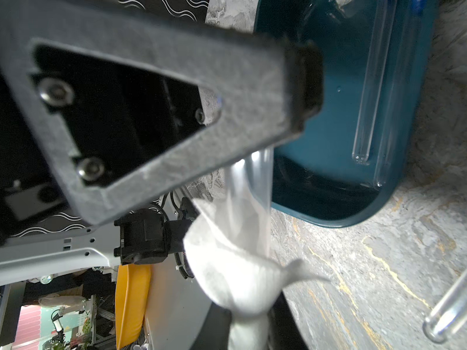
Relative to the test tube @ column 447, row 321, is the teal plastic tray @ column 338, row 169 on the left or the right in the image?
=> Left
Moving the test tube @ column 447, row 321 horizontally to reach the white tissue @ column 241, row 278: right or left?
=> Left
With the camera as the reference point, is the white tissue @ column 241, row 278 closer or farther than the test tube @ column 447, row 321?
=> Closer
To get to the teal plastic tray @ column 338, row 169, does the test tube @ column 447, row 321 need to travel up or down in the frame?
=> Up
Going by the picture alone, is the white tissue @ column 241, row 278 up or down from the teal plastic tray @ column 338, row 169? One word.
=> Down
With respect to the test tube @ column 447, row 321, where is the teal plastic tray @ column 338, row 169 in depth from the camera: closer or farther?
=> Farther
